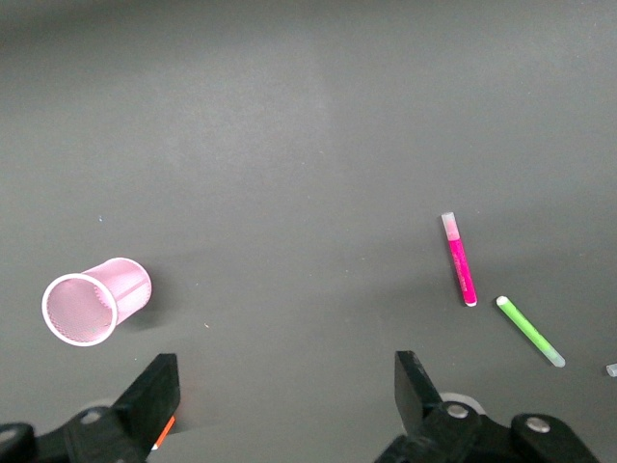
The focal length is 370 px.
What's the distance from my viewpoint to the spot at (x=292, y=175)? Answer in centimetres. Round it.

49 cm

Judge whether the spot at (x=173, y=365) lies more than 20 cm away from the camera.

no

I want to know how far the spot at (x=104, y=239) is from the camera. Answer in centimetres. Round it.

52 cm

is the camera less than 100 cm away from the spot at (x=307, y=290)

yes

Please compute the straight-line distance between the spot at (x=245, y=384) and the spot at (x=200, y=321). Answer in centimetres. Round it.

12 cm

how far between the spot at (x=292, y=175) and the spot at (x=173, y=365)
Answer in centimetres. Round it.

37 cm

